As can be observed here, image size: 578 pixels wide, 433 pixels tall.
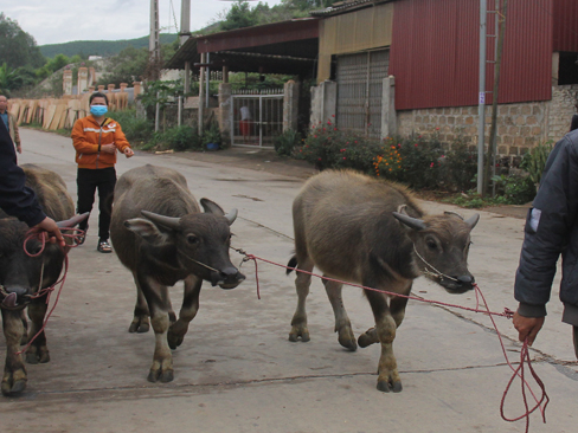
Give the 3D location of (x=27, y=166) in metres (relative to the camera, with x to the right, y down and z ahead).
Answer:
(-2.28, -0.44, 6.82)

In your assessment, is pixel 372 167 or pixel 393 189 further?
pixel 372 167

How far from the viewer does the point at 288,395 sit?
4.56m

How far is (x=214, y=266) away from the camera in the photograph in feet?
15.7

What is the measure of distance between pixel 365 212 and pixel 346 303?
1.66 m

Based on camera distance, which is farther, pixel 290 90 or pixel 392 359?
pixel 290 90

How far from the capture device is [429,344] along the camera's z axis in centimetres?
559

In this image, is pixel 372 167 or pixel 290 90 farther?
pixel 290 90

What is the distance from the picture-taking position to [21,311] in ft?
15.4

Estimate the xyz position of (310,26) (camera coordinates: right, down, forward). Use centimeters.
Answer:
(64, -545, 2199)

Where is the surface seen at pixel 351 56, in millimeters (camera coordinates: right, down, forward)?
(1706, -4385, 20929)

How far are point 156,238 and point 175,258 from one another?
0.18 meters

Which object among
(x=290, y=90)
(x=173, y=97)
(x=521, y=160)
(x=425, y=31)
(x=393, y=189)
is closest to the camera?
(x=393, y=189)

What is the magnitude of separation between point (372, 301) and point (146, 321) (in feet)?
6.30

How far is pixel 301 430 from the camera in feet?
13.3

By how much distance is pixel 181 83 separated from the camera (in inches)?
1197

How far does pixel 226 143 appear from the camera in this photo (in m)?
27.5

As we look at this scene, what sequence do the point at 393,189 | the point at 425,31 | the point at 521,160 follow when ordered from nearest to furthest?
the point at 393,189 < the point at 521,160 < the point at 425,31

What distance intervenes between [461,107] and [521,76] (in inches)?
69.8

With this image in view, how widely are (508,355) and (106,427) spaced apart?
2797 millimetres

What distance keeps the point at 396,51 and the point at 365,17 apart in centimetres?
183

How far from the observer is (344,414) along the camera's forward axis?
4276 mm

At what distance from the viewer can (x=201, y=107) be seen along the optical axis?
27759mm
